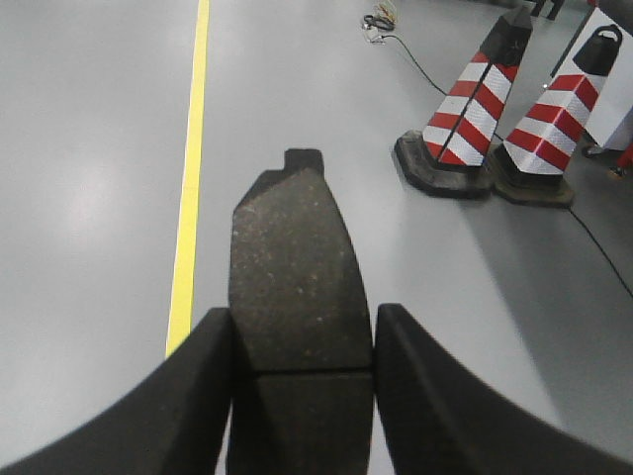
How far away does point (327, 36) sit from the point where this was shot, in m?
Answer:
2.718 m
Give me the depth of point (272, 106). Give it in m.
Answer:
2.089 m
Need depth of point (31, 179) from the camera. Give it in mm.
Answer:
1522 mm
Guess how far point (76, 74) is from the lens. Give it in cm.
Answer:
198.4 cm
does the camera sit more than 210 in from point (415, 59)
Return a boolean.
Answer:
false
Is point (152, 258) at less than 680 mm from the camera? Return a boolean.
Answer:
false
